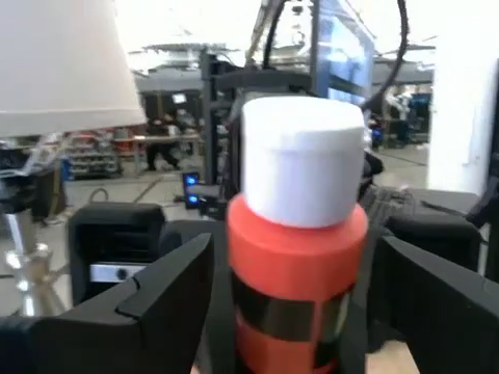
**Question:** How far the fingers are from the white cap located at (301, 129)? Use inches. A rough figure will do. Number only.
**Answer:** 2

